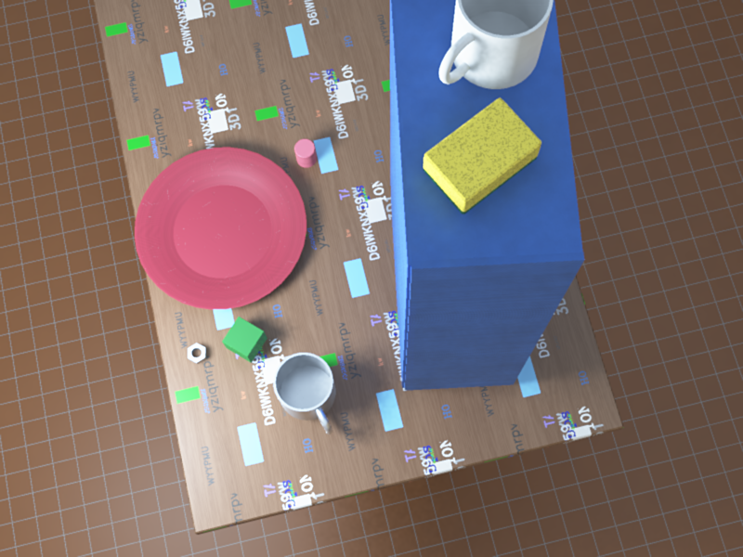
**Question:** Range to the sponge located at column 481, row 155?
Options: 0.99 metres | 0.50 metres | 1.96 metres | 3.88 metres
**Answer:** 0.99 metres

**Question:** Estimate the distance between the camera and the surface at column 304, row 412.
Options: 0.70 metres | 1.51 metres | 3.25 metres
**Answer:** 1.51 metres

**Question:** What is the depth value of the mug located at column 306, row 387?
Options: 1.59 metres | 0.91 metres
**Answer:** 1.59 metres

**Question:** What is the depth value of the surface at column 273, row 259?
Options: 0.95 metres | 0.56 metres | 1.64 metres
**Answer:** 1.64 metres

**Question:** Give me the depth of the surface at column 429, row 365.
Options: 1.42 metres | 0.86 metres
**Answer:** 1.42 metres

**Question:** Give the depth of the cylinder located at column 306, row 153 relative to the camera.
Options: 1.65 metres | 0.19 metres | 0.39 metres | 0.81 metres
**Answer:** 1.65 metres

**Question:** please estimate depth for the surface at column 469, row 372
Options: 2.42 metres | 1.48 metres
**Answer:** 1.48 metres

